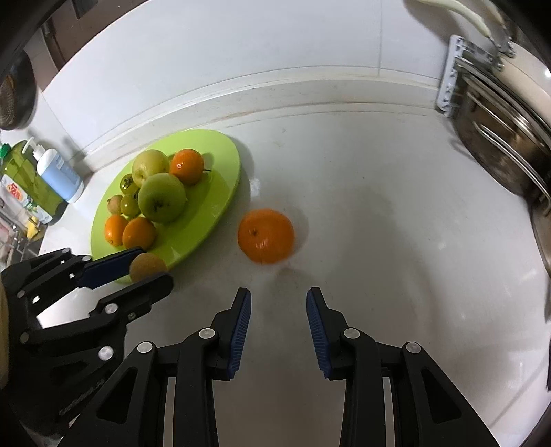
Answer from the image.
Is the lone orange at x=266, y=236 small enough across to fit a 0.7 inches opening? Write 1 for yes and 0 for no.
0
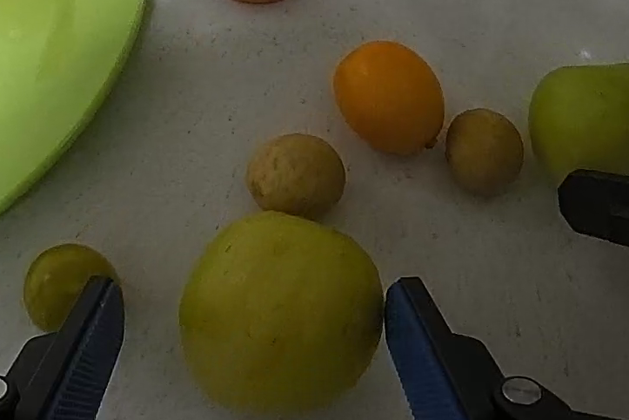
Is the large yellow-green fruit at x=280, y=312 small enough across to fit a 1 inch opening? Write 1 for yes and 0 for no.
0
